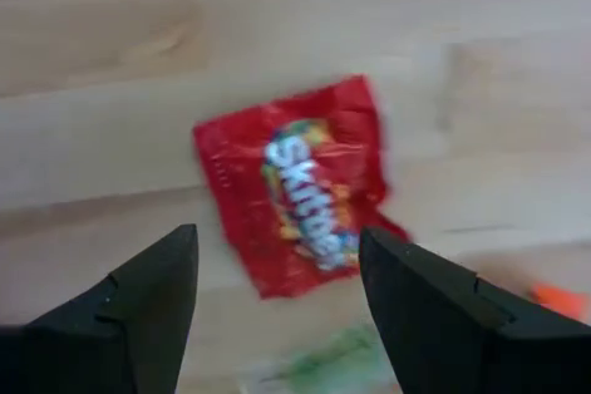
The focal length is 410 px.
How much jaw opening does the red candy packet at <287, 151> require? roughly 64 millimetres
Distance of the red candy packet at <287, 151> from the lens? roughly 150 millimetres
